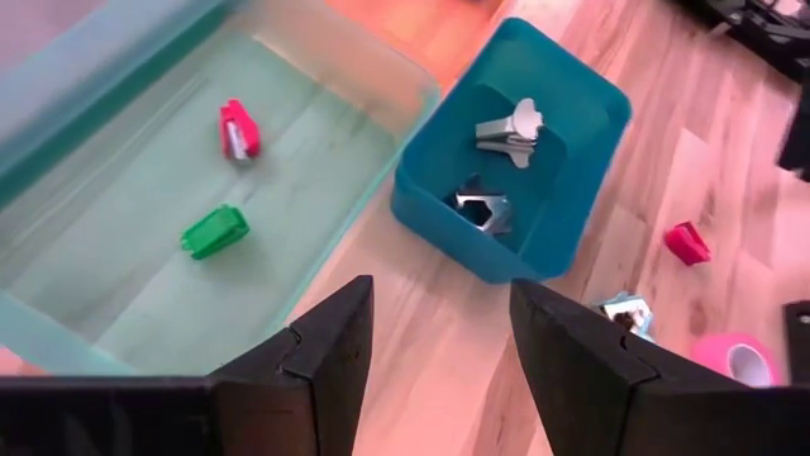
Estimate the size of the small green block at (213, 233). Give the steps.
Physical span ≈ 3.6 cm
Edge pixels: (190, 250), (240, 214)
Span in pixels = sqrt((240 - 190)^2 + (250 - 214)^2) = 62 px
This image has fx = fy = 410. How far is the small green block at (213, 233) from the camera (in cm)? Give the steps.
Depth = focal length * physical span / span in pixels = 410 * 3.6 / 62 = 23.8 cm
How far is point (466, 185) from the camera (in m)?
0.31
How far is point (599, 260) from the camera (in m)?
0.35
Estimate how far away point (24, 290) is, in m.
0.23
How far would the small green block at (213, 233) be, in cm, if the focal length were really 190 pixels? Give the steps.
Depth = focal length * physical span / span in pixels = 190 * 3.6 / 62 = 11.0 cm
